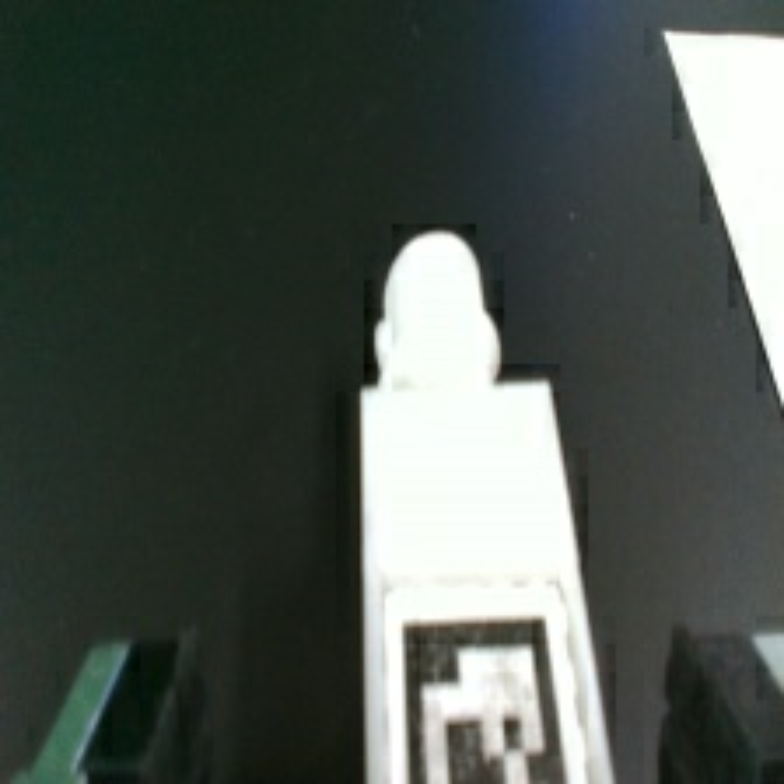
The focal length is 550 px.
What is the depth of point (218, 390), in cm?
12.2
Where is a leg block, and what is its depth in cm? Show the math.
Pixel: (456, 526)
Edges: (363, 510), (570, 506)
Apparent span = sqrt((570 - 363)**2 + (510 - 506)**2) = 207 px
Physical span ~ 3.0 cm
Depth = focal length * physical span / apparent span = 550 * 3.0 / 207 = 8.0 cm
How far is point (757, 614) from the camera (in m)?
0.109
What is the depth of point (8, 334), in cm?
12.5
